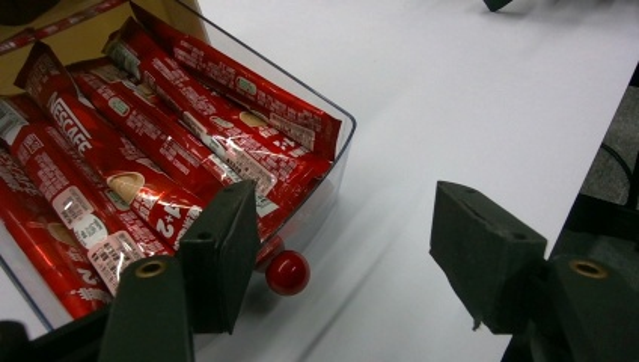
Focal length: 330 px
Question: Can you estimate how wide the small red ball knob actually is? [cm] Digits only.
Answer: 1.7

